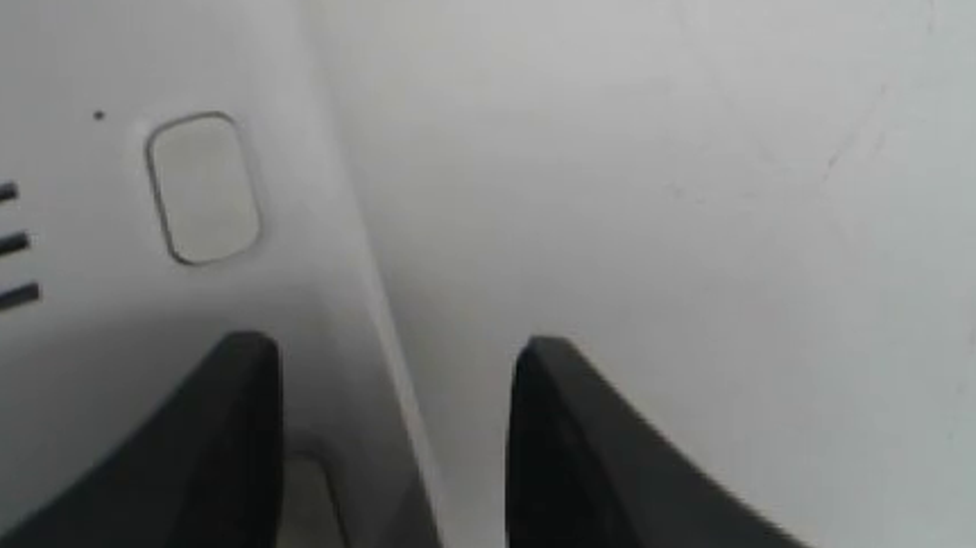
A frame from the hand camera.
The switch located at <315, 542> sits 0.4 inches from the gripper's fingertips.
